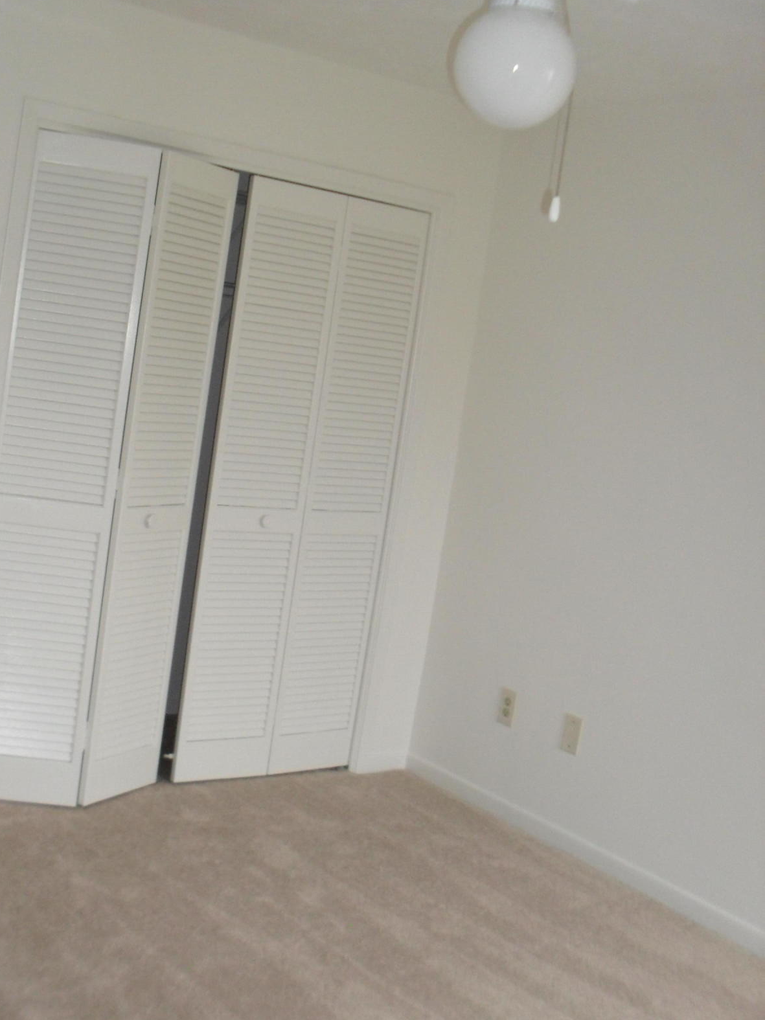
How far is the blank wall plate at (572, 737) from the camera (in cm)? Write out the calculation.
Opposite edges: (573, 714), (567, 754)
Actual size ≈ 13.3 cm
Size in pixels = sqrt((573 - 567)^2 + (754 - 714)^2) = 40 px
Focal length ≈ 1310 px
Distance from the camera = focal length * actual size / size in pixels = 1310 * 13.3 / 40 = 435.6 cm
